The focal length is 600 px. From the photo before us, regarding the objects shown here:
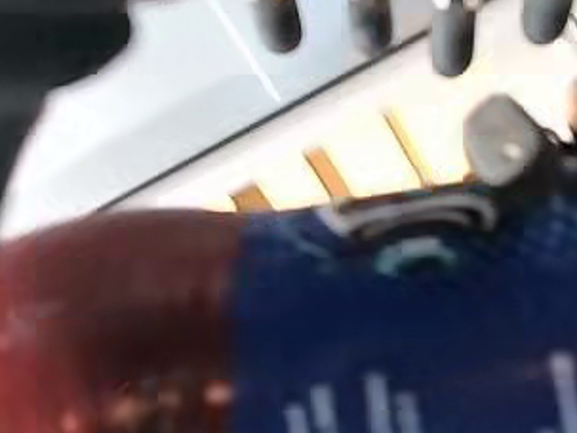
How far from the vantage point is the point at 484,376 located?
82 millimetres

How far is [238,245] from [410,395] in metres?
0.038

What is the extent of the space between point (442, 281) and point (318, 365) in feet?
0.073

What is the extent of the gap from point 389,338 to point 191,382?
3.1cm

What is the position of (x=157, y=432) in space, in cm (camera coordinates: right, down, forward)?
(-1.9, 3.2, 9.3)

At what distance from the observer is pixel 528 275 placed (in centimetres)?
8.4

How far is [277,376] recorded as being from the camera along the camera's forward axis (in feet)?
0.302

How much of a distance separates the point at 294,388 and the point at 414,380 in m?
0.018

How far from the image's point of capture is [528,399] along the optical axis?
0.081 m

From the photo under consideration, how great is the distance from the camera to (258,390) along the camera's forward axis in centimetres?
9.2

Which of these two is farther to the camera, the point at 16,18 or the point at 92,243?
the point at 92,243

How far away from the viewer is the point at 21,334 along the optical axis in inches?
3.88

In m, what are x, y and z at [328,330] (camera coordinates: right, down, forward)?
(0.006, 0.017, 0.092)

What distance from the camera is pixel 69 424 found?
9.4cm

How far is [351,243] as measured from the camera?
3.91 inches

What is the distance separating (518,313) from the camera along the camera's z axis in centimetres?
8.2

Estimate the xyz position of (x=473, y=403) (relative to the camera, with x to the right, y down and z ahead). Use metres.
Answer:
(0.026, 0.026, 0.082)

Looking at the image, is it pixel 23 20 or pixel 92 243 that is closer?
pixel 23 20
